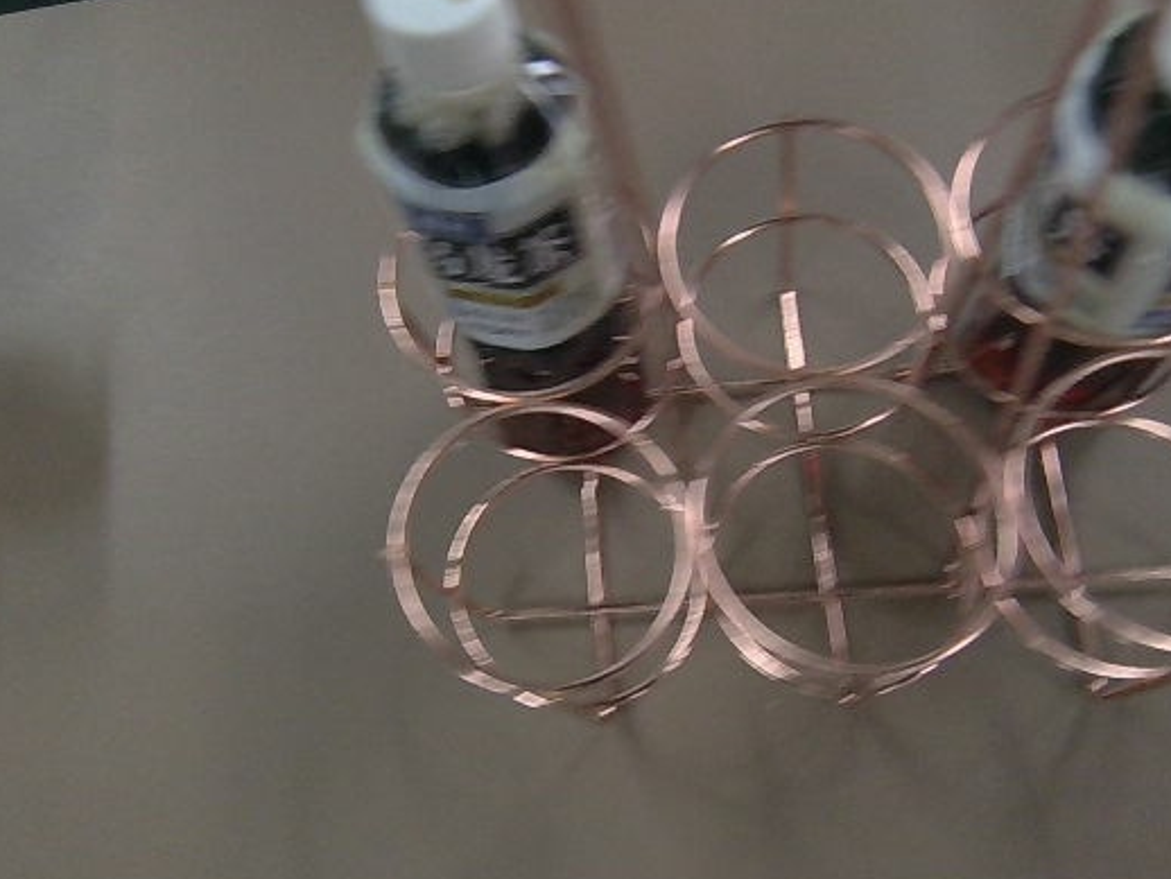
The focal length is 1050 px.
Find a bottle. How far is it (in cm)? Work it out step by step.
Position in the image: (471, 134)
Edges: (402, 209), (581, 114)
Size in pixels = √((581 - 402)² + (209 - 114)²) = 203 px
Actual size ≈ 5.6 cm
Distance = focal length · actual size / size in pixels = 1050 · 5.6 / 203 = 29.0 cm
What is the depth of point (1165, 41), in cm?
25.5
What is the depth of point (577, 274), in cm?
32.6
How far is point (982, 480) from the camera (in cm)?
41.0
